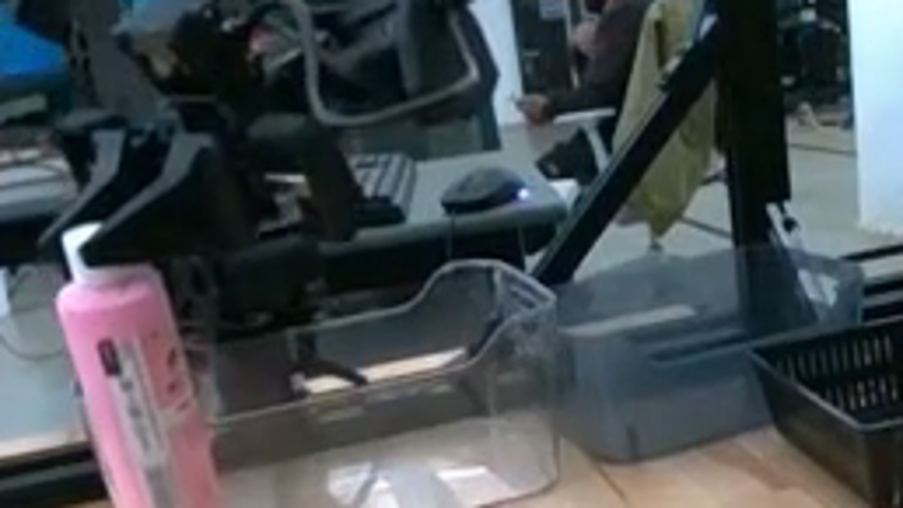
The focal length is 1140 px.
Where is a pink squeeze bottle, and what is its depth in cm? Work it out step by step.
Pixel: (120, 331)
Edges: (89, 415), (193, 384)
Span in pixels = sqrt((193 - 89)^2 + (415 - 384)^2) = 109 px
Actual span: about 5.3 cm
Distance from the camera = focal length * actual span / span in pixels = 1140 * 5.3 / 109 = 55.4 cm
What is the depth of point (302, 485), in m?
0.594
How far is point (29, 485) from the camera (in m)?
0.704
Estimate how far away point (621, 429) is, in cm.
64.8
